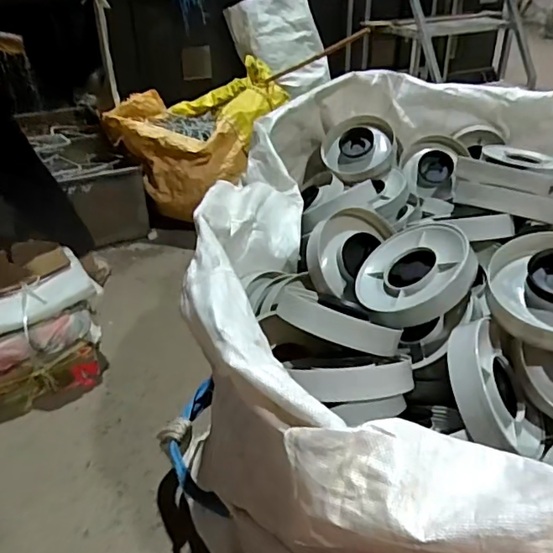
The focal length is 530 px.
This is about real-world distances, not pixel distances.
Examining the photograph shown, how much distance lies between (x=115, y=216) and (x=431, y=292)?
156.4cm

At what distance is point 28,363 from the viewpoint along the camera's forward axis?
1.26 metres

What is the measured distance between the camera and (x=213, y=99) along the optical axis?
223.5cm

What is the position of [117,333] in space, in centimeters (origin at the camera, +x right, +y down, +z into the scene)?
(-47.1, 17.0, 158.0)

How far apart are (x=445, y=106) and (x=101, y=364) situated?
1.12 meters

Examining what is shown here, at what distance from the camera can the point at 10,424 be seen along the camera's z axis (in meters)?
1.28

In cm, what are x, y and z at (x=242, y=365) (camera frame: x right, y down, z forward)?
(-3.1, 8.0, 47.8)

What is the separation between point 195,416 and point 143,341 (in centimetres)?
66.4

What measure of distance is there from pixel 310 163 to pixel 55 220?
0.77m

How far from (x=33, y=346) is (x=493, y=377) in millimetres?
1014

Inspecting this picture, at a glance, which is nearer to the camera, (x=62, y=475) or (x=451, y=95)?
(x=62, y=475)

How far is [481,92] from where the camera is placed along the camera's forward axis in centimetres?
132.8

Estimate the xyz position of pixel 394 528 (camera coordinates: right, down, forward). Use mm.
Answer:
(83, 176, 372)

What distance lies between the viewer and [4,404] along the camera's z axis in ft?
4.21

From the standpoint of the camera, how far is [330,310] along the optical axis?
2.159ft

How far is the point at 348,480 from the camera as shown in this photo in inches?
16.03

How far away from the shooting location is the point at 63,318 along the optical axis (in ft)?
4.16

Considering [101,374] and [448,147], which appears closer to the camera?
[448,147]

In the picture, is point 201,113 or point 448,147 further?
point 201,113

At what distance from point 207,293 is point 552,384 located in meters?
0.40

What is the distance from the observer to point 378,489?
1.283 feet

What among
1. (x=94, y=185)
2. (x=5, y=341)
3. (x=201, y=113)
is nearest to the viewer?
(x=5, y=341)

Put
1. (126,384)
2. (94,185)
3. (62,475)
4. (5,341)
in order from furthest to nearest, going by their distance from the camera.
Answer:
(94,185) > (126,384) > (5,341) > (62,475)
